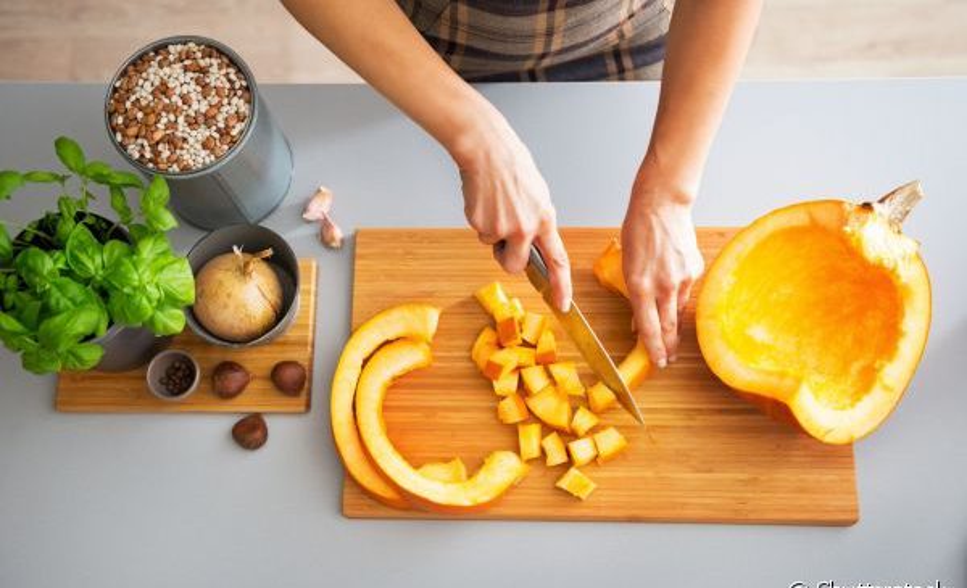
Taking depth into account, the kitchen knife @ (582, 335) and the onion @ (237, 295) are 0.3 metres apart.
Between the bamboo cutting board @ (672, 403) and the spot at pixel (168, 118), the distance is 0.5 metres.
Relative to the camera, the kitchen knife sits at a depth of 1.2 metres.
The distance from the camera to the bamboo cutting board @ (672, 403) comes out to 1.2 metres.
